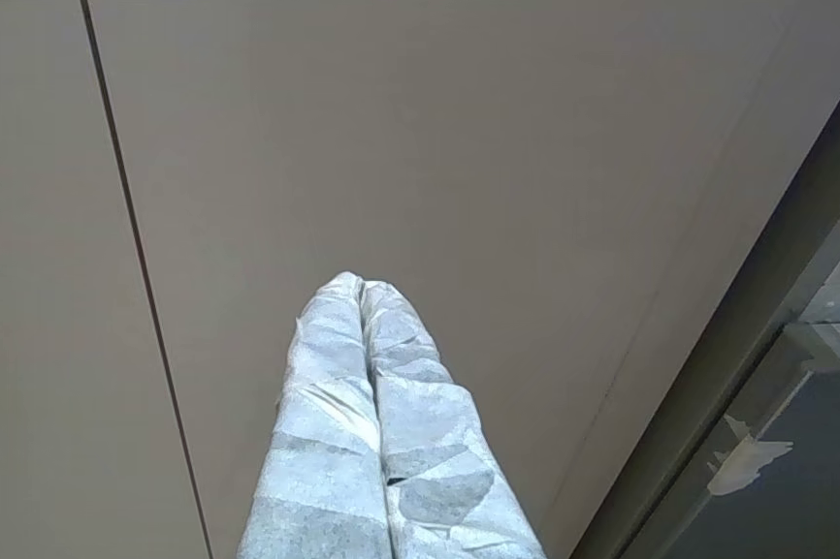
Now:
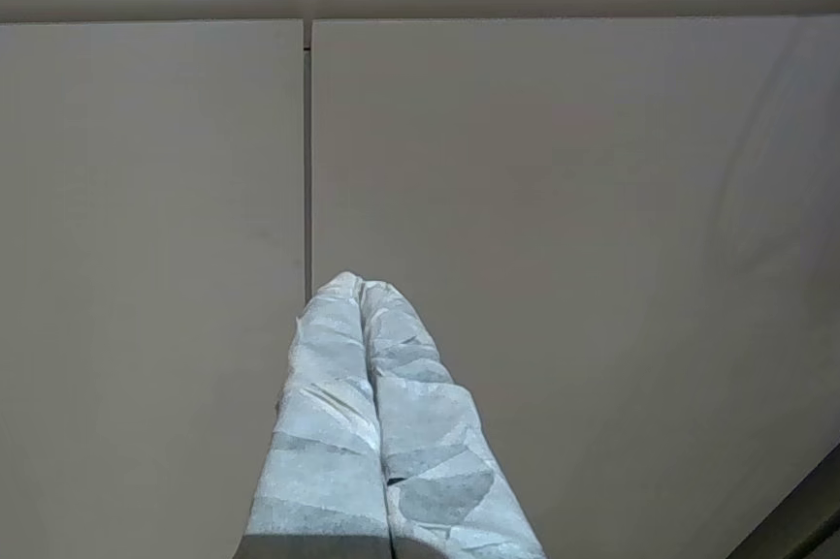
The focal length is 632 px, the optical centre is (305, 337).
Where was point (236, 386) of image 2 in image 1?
[93, 334]
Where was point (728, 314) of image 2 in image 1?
[529, 263]
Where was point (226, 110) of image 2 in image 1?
[28, 71]
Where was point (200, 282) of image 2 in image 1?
[39, 232]
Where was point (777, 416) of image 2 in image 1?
[603, 364]
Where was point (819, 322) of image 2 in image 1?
[614, 270]
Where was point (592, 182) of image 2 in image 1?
[368, 136]
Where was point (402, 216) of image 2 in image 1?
[205, 168]
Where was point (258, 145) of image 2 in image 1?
[63, 103]
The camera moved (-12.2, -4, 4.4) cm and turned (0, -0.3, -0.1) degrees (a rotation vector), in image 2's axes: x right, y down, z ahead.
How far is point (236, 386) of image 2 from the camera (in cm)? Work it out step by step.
In image 1: (93, 334)
Lens distortion: small
Corrected for the turn = (93, 334) rotated by (0, 0.3, 0.1) degrees = (97, 334)
Disparity in x = 97 − 236 = -139 px
Pixels from centre = 97 − 305 = -208 px
Depth = (focal length × move right − pixels from centre × move ahead) ÷ disparity = (632 × (-12.2) − (-208) × 4.4) ÷ (-139) = (-7710.4 − (-915.2)) ÷ (-139) = -6795.2 ÷ (-139) = 48.9 cm
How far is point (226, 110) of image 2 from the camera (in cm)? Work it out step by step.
In image 1: (28, 71)
Lens distortion: small
Corrected for the turn = (28, 71) rotated by (0, 0.3, 0.1) degrees = (32, 71)
Disparity in x = 32 − 226 = -194 px
Pixels from centre = 32 − 305 = -273 px
Depth = (focal length × move right − pixels from centre × move ahead) ÷ disparity = (632 × (-12.2) − (-273) × 4.4) ÷ (-194) = (-7710.4 − (-1201.2)) ÷ (-194) = -6509.2 ÷ (-194) = 33.6 cm
